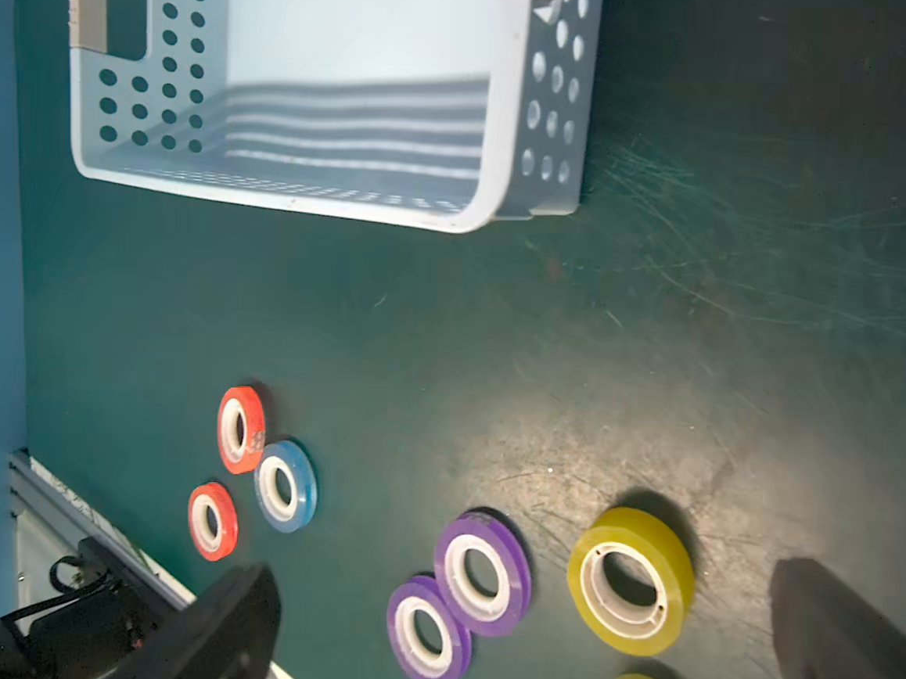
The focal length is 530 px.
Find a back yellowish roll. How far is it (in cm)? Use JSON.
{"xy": [634, 628], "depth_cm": 21.8}
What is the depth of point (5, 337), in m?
0.593
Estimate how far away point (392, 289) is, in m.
0.288
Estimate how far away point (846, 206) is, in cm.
17.7
